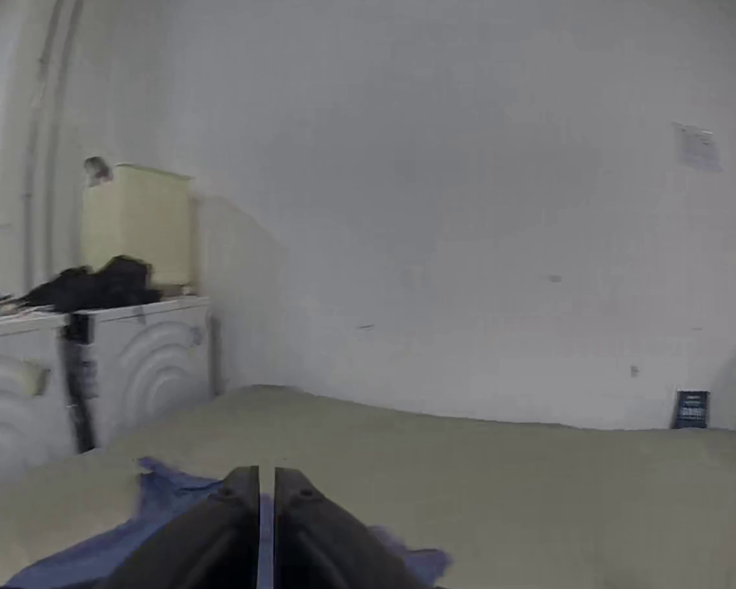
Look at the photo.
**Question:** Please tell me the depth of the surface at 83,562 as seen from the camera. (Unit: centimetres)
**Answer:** 33.1 cm

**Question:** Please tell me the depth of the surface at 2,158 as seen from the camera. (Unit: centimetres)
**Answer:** 101.5 cm

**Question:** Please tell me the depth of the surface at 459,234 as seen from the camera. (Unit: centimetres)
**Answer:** 121.7 cm

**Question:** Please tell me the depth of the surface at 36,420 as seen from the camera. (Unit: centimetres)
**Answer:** 58.9 cm

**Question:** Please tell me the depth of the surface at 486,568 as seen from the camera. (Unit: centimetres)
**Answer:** 46.9 cm

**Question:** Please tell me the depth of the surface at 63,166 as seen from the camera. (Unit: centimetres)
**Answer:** 132.6 cm

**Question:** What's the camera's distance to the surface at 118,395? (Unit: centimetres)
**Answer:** 85.8 cm

